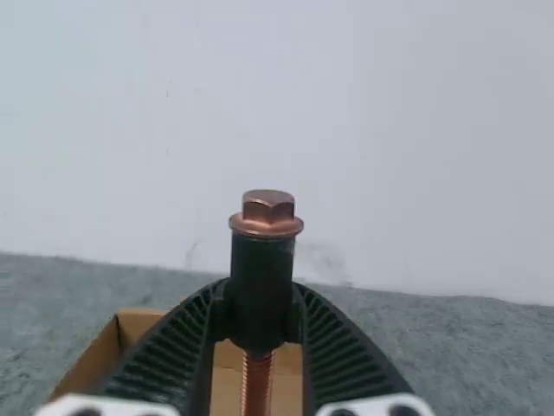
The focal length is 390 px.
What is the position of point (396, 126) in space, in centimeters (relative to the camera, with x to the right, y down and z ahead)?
(9.7, -7.2, 34.4)

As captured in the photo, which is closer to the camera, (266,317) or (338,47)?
(266,317)

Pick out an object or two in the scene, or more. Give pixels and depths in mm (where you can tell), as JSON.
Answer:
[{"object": "dark sleeve", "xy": [260, 269], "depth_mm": 109}, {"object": "pale wall", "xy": [389, 130], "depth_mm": 346}, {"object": "copper bolt", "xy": [265, 213]}]

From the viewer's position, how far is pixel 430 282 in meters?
0.39

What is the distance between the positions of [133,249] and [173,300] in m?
0.09

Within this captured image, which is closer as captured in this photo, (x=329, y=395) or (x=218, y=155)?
(x=329, y=395)

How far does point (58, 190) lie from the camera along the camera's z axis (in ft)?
1.29

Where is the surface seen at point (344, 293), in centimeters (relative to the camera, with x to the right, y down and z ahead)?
(5.8, 8.4, 38.7)

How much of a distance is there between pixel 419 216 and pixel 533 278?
0.408 ft

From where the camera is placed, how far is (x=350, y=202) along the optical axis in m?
0.37

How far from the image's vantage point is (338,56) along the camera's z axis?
33.0cm

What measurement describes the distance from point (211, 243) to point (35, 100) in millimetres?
211

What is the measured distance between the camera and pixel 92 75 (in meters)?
0.35

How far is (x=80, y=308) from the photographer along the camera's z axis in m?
0.35

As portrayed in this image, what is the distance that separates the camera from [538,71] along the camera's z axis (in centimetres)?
31.5

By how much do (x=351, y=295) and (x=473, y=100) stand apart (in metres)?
0.21

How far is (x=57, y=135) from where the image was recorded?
14.76 inches

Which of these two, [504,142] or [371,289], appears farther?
[371,289]
